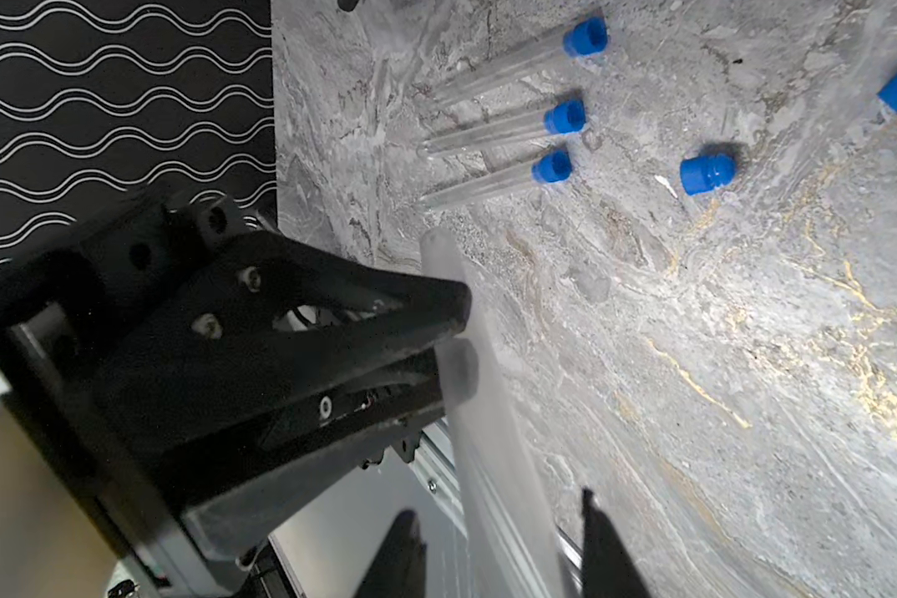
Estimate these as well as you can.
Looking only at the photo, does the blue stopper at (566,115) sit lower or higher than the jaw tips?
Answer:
Higher.
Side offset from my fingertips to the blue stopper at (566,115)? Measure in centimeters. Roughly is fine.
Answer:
Right 3 cm.
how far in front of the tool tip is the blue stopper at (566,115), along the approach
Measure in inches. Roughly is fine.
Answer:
~9 in.
